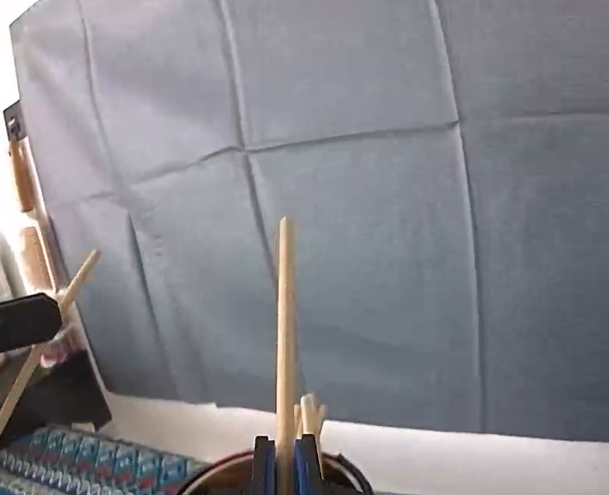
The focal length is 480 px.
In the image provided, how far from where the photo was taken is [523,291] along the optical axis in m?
0.388

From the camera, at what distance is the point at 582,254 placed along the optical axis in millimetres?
355

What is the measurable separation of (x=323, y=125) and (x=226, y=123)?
0.348ft

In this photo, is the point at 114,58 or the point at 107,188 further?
the point at 107,188

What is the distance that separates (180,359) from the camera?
1.992ft

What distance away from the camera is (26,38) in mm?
574

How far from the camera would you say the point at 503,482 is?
0.436m

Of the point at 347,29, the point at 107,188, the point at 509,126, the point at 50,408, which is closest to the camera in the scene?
the point at 509,126

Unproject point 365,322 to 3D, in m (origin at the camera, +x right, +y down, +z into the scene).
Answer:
(0.060, 0.073, 0.467)

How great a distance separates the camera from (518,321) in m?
0.396

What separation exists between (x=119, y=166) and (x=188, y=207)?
0.118 metres

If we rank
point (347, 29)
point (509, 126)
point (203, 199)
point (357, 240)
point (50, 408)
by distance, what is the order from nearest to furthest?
point (509, 126)
point (347, 29)
point (357, 240)
point (203, 199)
point (50, 408)

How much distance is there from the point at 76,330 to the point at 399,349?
51.9cm

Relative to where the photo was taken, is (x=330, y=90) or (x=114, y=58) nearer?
(x=330, y=90)

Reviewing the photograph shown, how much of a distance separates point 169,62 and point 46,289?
41.6 cm

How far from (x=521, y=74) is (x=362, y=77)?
13.7 cm

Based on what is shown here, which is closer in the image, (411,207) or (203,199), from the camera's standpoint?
(411,207)

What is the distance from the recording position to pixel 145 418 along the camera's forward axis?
679 millimetres

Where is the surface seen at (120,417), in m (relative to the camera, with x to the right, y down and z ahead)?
(-0.305, 0.275, 0.712)

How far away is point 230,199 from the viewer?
19.58 inches

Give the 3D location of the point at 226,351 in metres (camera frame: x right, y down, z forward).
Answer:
(-0.094, 0.124, 0.563)

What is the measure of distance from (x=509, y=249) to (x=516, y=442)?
0.203 meters

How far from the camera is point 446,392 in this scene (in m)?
0.448
